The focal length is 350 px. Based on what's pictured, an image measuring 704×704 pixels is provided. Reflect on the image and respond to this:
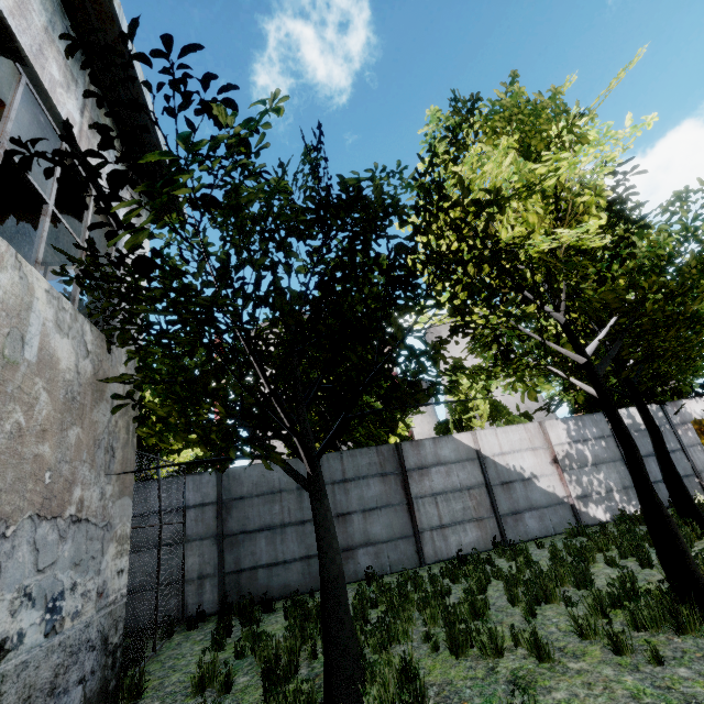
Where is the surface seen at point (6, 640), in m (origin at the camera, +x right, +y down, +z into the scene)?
(-3.29, 2.75, 3.35)

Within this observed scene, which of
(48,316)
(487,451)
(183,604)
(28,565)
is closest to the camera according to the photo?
(28,565)

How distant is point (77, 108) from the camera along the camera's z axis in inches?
222

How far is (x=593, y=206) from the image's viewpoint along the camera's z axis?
4973 millimetres

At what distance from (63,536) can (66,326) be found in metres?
2.68

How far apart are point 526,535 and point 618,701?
360 inches

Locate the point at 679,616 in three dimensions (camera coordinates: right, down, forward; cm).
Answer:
(418, 338, 449)

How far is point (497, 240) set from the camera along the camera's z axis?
507 cm

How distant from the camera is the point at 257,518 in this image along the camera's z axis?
34.2 ft

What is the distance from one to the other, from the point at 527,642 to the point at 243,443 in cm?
451

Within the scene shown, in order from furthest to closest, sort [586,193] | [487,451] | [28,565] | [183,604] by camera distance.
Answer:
[487,451] > [183,604] > [586,193] > [28,565]

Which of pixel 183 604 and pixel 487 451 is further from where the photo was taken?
pixel 487 451

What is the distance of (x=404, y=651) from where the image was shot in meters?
4.41

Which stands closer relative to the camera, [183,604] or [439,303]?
[439,303]

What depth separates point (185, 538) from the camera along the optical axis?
32.8 ft

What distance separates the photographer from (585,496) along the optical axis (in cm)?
1247

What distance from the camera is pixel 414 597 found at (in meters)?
7.18

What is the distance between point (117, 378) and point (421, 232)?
4364 millimetres

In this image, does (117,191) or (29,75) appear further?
(29,75)

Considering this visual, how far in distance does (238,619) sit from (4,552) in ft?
22.9

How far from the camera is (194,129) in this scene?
2.79 meters

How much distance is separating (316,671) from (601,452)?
1281cm

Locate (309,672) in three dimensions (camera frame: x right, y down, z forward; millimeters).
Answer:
(-626, 4736, 5199)
